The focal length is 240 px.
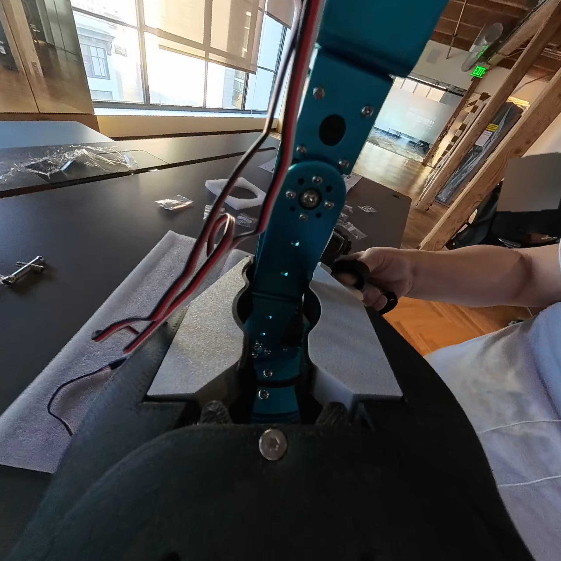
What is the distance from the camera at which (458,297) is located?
0.328 metres

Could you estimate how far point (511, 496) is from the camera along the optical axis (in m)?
0.198

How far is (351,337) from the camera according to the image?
0.264 feet

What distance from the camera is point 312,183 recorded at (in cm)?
8.1

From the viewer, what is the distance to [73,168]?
0.461 meters

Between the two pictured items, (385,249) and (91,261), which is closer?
(385,249)

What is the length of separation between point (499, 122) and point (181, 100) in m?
5.811

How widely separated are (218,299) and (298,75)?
0.078 meters

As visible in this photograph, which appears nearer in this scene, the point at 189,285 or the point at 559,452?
the point at 189,285

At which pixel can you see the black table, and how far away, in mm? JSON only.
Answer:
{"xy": [91, 218], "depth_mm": 372}

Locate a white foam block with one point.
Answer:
(236, 194)

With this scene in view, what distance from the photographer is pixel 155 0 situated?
297.1cm

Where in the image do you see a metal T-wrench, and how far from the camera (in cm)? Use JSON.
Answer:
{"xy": [25, 268], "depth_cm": 27.0}

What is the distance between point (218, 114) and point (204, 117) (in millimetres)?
522

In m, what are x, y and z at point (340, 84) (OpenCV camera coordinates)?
(0.017, -0.055, 0.067)

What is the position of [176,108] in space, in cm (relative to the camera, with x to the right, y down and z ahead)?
(-173.5, -287.7, 393.1)

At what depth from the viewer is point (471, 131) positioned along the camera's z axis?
3.747m

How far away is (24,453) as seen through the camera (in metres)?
0.169

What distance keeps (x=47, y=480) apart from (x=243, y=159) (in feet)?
0.828

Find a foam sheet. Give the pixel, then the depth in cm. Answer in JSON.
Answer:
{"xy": [60, 379], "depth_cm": 20.6}

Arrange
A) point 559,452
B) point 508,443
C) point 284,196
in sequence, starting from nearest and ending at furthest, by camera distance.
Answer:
point 284,196, point 559,452, point 508,443
